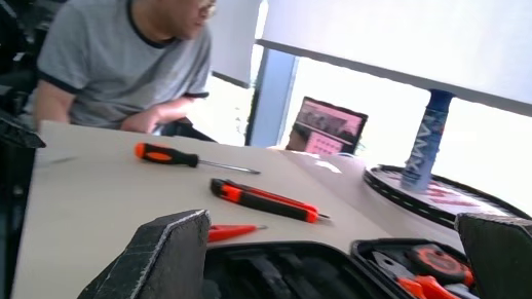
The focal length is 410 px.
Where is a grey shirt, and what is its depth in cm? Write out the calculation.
Pixel: (127, 53)
Opposite edges: (39, 58), (209, 64)
Apparent size = sqrt((209 - 39)^2 + (64 - 58)^2) = 170 px
Real size ≈ 50.2 cm
Distance = focal length * real size / apparent size = 410 * 50.2 / 170 = 121.1 cm
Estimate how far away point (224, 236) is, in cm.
37.9
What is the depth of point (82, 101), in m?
1.133
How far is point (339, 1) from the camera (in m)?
1.263
